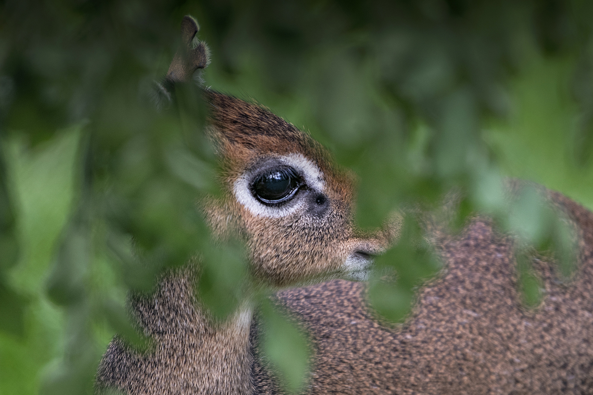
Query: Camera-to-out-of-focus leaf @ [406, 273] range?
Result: Approx. 34.6 centimetres
